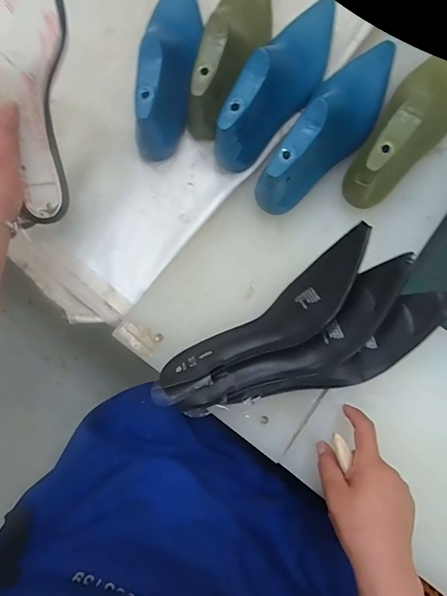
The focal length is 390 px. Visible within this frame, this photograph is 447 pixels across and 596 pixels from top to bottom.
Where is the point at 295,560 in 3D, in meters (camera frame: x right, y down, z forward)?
(0.079, 0.290, 0.428)

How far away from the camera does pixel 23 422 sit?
1.261 meters

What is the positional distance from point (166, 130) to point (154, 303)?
22.3cm

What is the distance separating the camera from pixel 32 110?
388 millimetres

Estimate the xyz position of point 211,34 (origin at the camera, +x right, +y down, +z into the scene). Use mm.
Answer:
(-14, -317, 466)

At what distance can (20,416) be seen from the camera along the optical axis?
1266mm

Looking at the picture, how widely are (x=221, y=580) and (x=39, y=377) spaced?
45.07 inches

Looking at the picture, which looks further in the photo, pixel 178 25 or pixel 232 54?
pixel 178 25

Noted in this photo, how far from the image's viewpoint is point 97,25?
0.574m

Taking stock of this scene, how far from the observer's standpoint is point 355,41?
0.566m

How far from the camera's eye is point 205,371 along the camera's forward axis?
1.355ft

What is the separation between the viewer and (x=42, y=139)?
40.6cm

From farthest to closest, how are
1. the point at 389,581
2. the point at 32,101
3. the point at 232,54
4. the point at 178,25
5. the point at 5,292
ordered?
the point at 5,292 → the point at 178,25 → the point at 232,54 → the point at 32,101 → the point at 389,581

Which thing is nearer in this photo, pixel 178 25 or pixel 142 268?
pixel 142 268

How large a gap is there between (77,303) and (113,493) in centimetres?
22.2

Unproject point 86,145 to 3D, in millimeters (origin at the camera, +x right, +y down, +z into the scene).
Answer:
(-188, -210, 533)

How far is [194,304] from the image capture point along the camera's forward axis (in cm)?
48.2

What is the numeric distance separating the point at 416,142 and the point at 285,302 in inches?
9.67

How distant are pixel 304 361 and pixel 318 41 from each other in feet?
1.421

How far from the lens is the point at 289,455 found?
1.434ft

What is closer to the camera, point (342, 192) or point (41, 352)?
point (342, 192)

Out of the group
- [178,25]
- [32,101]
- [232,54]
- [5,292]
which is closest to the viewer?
[32,101]

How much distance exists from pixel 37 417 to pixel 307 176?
1205mm
